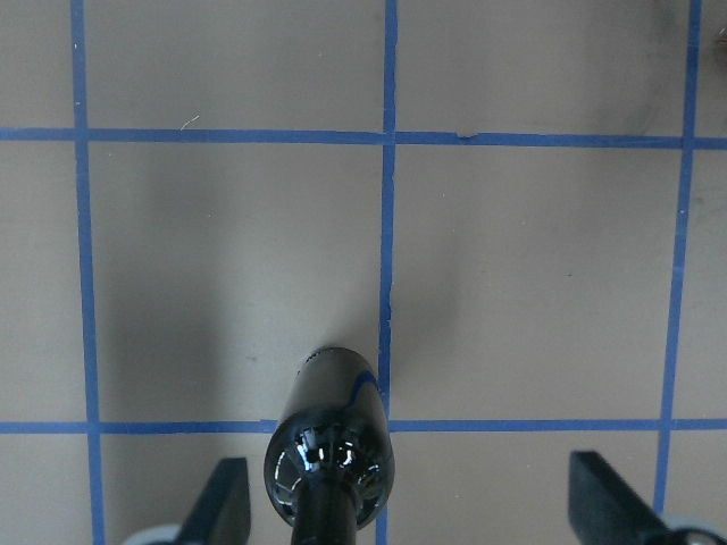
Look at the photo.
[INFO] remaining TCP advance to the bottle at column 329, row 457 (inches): 4
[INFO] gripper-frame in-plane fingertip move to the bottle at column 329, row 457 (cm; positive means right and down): -3, 5
